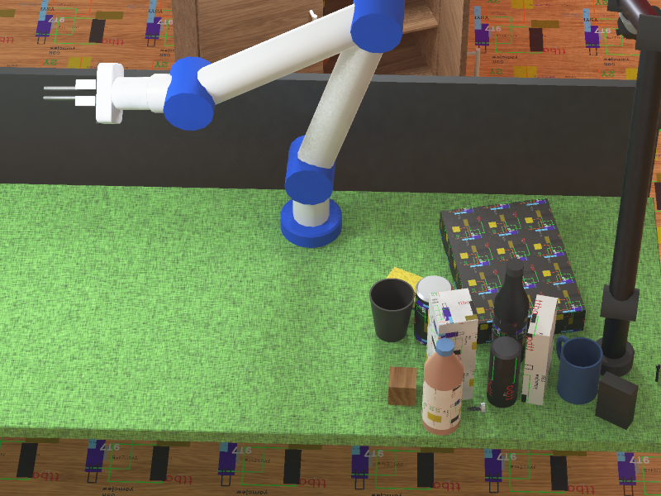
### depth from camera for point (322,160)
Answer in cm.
393 cm.

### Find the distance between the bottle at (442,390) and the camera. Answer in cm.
367 cm.

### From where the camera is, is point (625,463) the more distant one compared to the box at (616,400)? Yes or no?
Yes.

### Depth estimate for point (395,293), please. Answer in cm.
390 cm.

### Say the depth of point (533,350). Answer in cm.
370 cm.

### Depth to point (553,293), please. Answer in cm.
391 cm.

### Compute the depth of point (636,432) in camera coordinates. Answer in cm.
376 cm.

